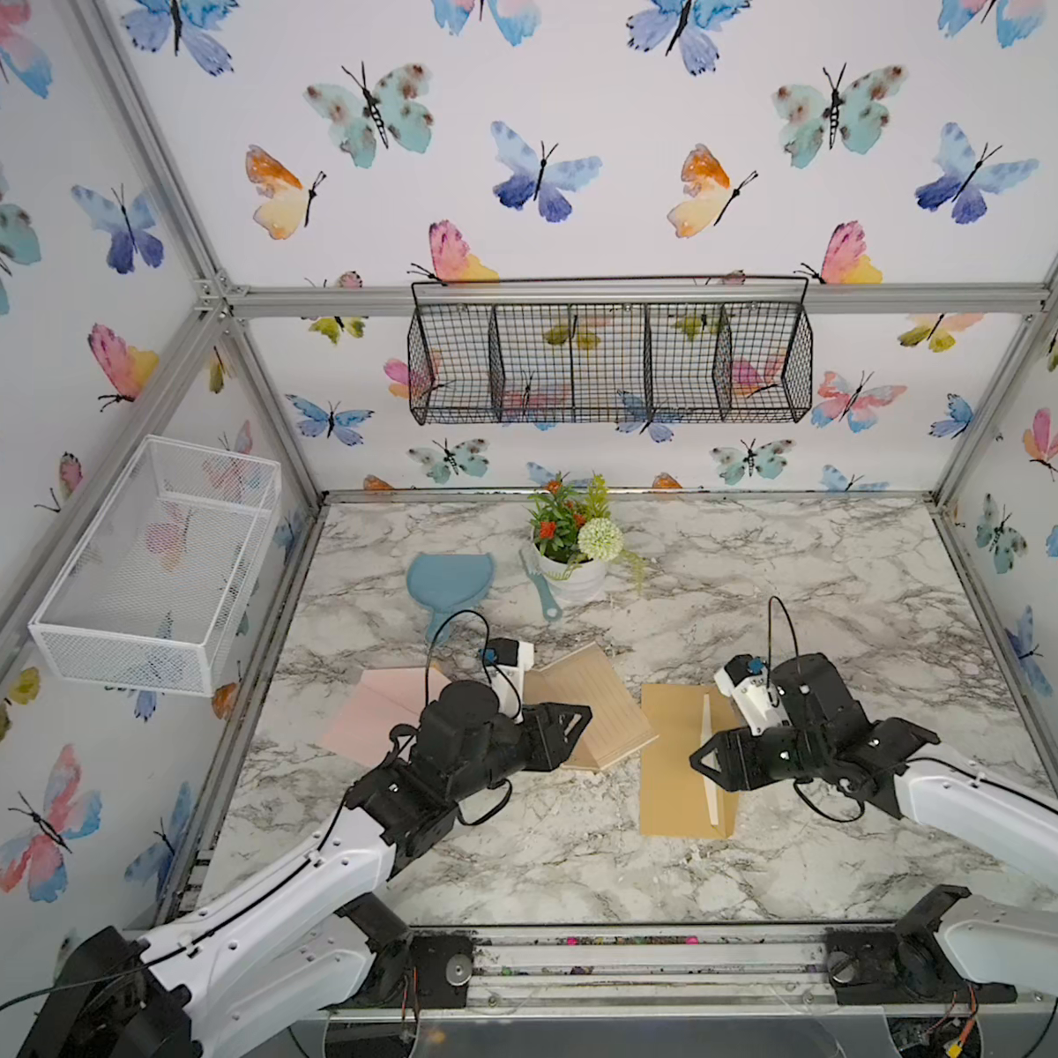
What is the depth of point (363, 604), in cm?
108.4
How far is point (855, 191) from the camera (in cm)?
86.6
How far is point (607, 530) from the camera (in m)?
0.947
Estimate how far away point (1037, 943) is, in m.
0.549
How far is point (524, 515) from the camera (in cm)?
99.3
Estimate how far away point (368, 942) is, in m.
0.636
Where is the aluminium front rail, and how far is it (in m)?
(763, 967), 0.767 m
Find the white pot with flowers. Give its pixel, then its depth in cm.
(574, 536), 97.3 cm
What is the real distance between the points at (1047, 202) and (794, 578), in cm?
61.5
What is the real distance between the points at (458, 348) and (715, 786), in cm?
72.7
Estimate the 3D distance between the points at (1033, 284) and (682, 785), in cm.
86.4
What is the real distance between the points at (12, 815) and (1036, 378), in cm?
141.3
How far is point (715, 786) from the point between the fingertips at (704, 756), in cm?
8.6
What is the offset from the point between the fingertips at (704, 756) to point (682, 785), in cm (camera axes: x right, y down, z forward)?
-1.8, 5.7, 6.3
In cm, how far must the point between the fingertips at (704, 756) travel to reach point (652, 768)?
10.6
